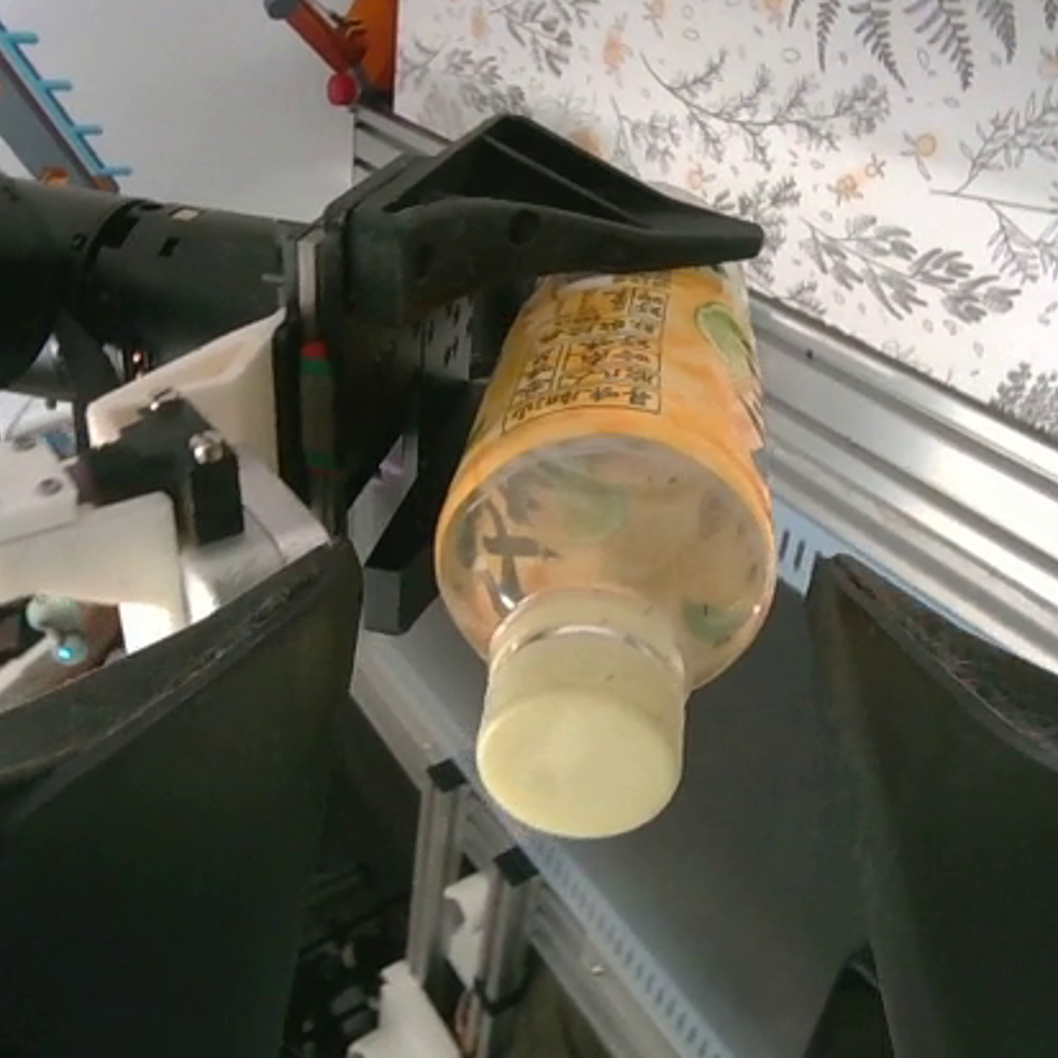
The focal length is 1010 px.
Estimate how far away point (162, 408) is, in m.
0.168
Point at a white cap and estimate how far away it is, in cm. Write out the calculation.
Pixel: (580, 739)
Endpoints: (575, 837), (588, 591)
Apparent size = √((588 − 575)² + (837 − 591)²) = 246 px
True size ≈ 3.5 cm
Distance from the camera = focal length × true size ÷ apparent size = 1010 × 3.5 ÷ 246 = 14.4 cm
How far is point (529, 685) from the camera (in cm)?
14.1
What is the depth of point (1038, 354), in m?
0.384
